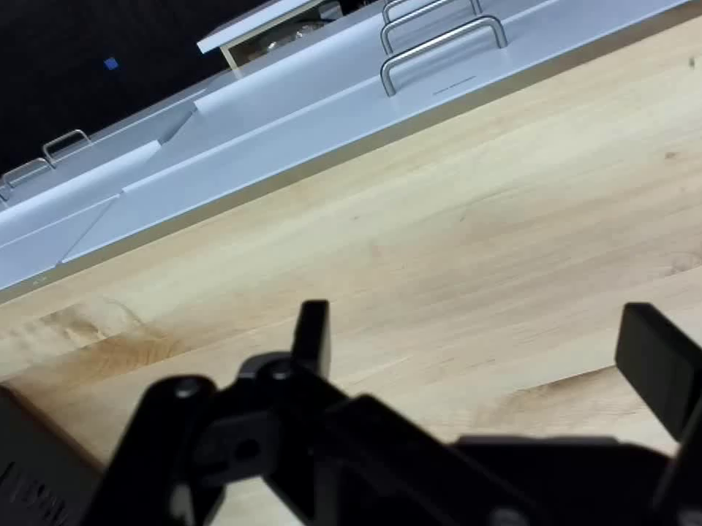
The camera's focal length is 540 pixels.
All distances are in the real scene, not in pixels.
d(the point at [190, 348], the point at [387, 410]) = 16.9 inches
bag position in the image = not in view
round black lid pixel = no round black lid in this image
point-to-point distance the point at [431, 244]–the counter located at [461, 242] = 0.9 inches
